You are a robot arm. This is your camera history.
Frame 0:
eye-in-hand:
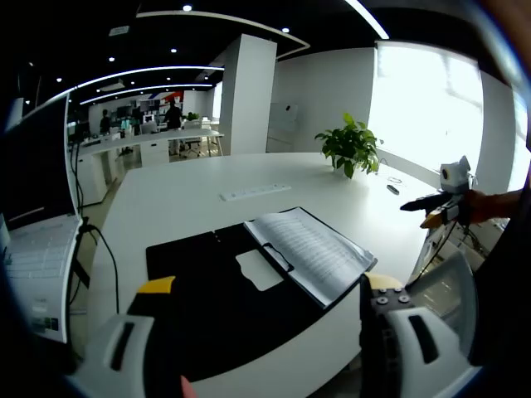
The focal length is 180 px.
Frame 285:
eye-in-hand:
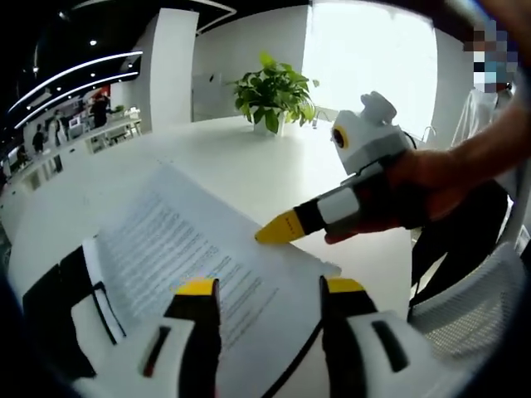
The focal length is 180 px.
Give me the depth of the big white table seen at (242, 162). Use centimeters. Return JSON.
{"value_cm": 44.7}
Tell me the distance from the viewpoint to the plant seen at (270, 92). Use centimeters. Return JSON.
{"value_cm": 59.1}
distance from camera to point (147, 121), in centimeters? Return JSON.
{"value_cm": 201.4}
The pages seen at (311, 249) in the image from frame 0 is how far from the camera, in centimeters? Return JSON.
{"value_cm": 38.6}
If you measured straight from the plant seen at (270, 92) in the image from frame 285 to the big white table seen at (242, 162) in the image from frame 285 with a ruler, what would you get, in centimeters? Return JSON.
{"value_cm": 35.7}
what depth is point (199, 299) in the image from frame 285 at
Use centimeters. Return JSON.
{"value_cm": 7.4}
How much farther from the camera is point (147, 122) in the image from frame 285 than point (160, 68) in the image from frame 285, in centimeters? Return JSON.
{"value_cm": 39.1}
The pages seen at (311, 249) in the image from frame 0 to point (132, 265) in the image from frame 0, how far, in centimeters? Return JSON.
{"value_cm": 41.9}
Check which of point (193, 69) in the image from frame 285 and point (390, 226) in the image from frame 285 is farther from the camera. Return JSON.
{"value": "point (193, 69) in the image from frame 285"}
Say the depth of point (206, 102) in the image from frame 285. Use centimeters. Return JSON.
{"value_cm": 283.6}
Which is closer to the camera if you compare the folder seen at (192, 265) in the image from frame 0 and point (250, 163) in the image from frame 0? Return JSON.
{"value": "folder seen at (192, 265) in the image from frame 0"}
